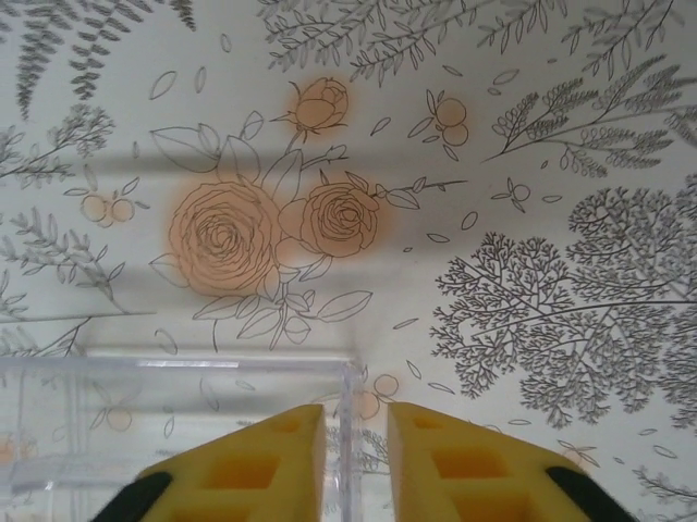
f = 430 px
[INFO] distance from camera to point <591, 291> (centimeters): 15
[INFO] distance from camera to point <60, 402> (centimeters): 16
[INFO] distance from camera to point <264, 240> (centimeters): 15
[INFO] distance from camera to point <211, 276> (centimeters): 15
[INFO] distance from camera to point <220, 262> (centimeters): 15
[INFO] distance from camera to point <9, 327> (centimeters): 15
